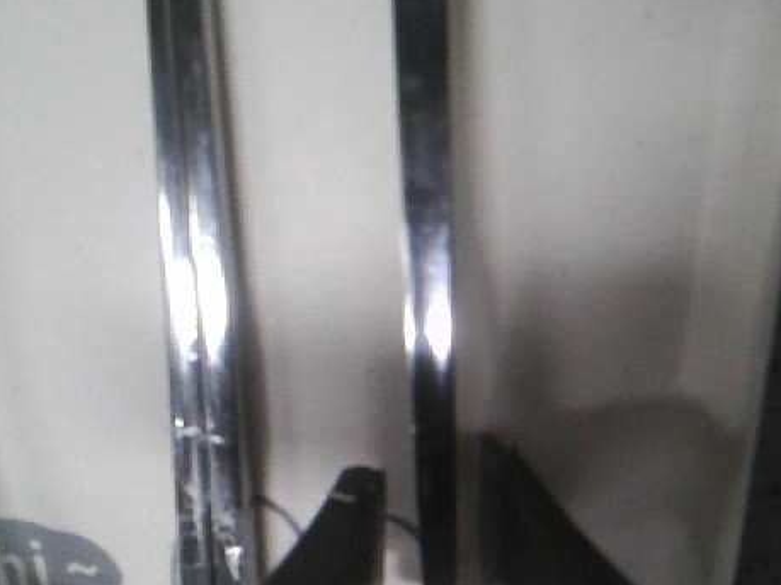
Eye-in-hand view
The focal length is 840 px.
In the plane perpendicular to the gripper's axis, the tool must move to align with the utensil @ x=434, y=177 by 0.1 in left and 1.8 in up.
The camera sees the utensil @ x=434, y=177 at a depth of 4.5 in.
